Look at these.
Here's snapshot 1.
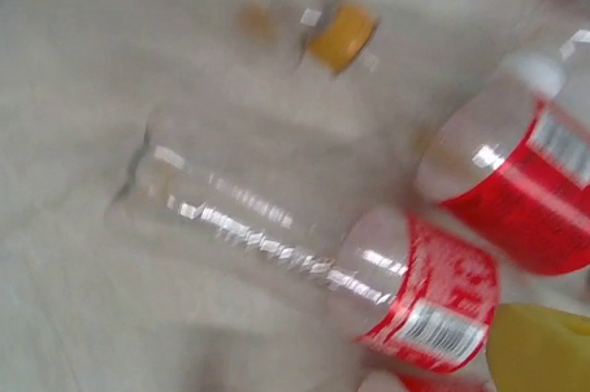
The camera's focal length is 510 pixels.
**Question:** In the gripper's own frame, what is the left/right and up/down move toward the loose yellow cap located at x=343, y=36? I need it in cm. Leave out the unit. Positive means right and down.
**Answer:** 5.1, -1.5

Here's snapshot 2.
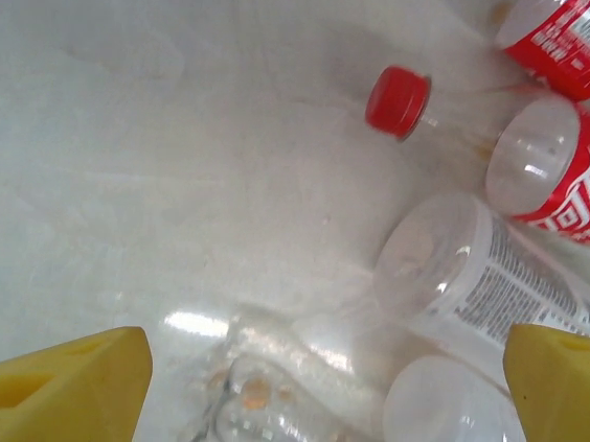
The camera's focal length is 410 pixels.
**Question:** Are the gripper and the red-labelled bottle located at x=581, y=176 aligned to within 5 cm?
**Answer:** no

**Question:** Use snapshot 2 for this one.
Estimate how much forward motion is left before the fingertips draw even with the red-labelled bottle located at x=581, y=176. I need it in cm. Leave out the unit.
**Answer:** 8.9

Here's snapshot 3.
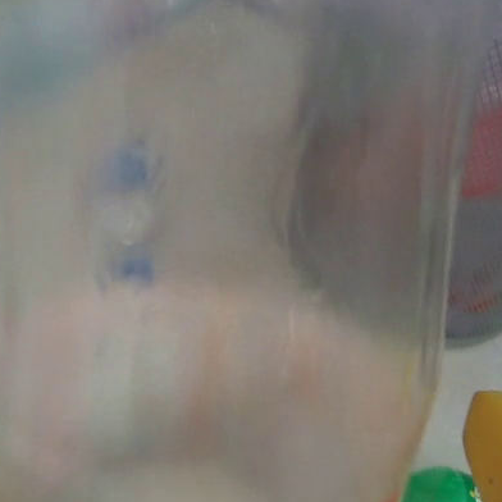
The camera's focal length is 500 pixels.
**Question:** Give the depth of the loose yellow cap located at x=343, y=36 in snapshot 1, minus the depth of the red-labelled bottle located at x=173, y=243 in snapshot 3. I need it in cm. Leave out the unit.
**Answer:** -7.4

